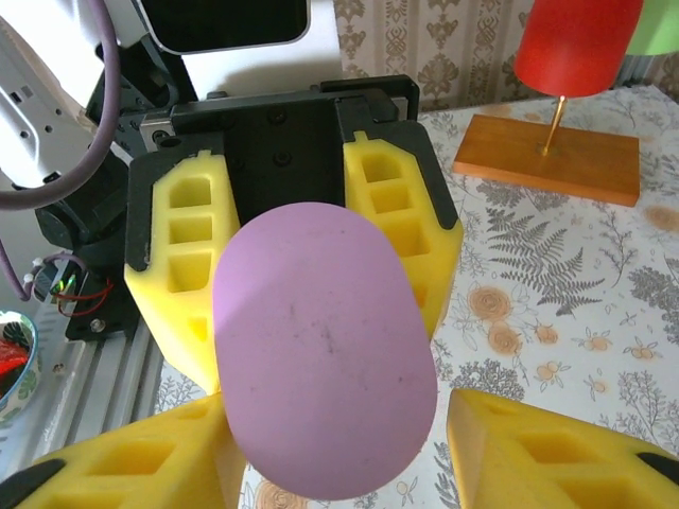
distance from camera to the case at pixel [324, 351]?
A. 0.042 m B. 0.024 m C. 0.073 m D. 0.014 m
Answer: C.
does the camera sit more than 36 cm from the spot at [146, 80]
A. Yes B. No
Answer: B.
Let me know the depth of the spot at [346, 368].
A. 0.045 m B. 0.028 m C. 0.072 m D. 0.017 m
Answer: C.
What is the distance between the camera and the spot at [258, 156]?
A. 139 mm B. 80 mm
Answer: A.
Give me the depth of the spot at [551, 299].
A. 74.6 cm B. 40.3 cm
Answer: B.
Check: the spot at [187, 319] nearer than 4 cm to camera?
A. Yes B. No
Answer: B.
